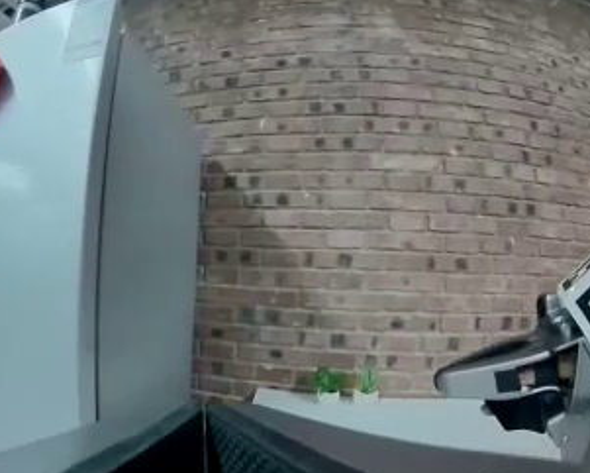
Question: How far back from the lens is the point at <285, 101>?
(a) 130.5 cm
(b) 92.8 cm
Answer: b

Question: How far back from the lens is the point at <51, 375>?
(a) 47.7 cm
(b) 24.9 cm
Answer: b

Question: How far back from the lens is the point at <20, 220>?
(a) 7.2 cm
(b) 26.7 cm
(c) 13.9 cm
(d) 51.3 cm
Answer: b

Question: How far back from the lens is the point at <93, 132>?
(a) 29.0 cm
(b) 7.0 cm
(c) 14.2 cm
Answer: a

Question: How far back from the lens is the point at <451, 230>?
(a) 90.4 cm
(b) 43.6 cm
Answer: a

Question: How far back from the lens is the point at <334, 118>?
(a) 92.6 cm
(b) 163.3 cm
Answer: a

